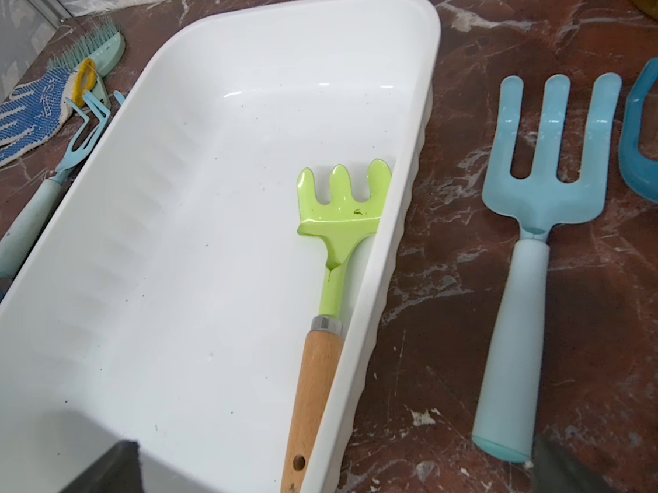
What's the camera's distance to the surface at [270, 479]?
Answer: approx. 22.6 cm
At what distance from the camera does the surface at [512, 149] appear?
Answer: approx. 25.6 cm
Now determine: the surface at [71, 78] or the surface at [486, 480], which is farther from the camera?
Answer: the surface at [71, 78]
